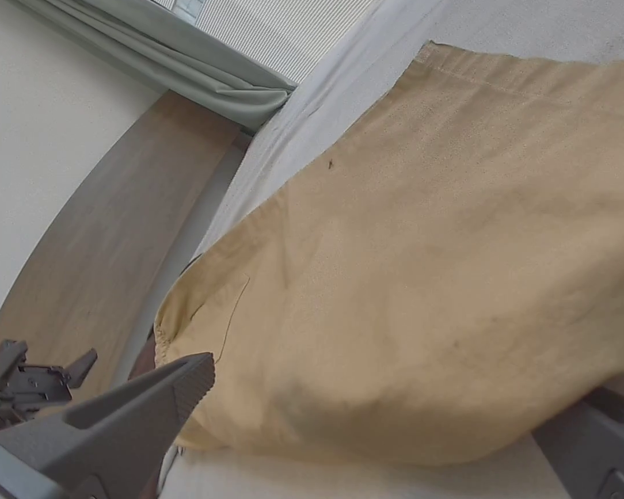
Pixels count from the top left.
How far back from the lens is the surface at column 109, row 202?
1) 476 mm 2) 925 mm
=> 2
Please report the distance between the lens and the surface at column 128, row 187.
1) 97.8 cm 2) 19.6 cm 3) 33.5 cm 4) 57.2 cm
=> 1
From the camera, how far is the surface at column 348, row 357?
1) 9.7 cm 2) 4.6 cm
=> 1
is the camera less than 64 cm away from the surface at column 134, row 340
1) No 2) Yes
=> 1
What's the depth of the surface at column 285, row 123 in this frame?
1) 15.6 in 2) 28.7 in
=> 2
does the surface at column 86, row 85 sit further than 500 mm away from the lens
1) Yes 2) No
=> 1
